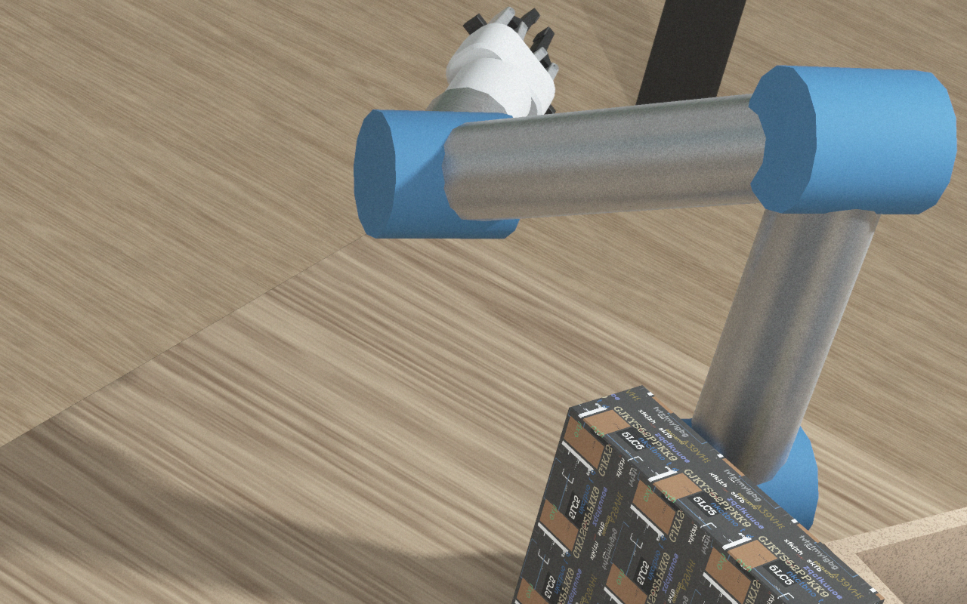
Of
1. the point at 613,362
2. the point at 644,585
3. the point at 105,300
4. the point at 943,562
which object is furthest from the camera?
the point at 105,300

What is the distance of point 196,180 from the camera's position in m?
3.601

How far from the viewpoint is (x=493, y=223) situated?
4.842 feet

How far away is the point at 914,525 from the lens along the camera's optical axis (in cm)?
141.0

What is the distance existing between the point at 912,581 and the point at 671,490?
31.0cm

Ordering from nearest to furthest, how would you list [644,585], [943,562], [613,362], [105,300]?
[644,585] → [943,562] → [613,362] → [105,300]

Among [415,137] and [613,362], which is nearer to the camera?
[415,137]

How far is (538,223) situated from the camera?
3717mm

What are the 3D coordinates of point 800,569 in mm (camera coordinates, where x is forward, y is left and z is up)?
(1153, -162, -137)

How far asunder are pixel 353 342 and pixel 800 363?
1.608 ft

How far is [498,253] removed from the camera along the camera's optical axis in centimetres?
189.7

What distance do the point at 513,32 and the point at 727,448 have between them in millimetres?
382

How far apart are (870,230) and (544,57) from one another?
42.7 centimetres

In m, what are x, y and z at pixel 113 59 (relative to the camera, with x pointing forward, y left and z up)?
(3.867, 0.633, 0.415)

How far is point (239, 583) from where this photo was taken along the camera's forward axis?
148.8 centimetres

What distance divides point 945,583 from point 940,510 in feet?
0.918

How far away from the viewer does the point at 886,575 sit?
55.47 inches

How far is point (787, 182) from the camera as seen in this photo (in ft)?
4.169

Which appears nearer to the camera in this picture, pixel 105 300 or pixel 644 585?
pixel 644 585

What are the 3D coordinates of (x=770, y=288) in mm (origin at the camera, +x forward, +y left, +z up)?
(1326, -168, 8)

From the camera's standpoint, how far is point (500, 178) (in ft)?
4.648

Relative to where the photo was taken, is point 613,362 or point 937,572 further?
point 613,362

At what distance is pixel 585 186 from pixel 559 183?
1.8 cm
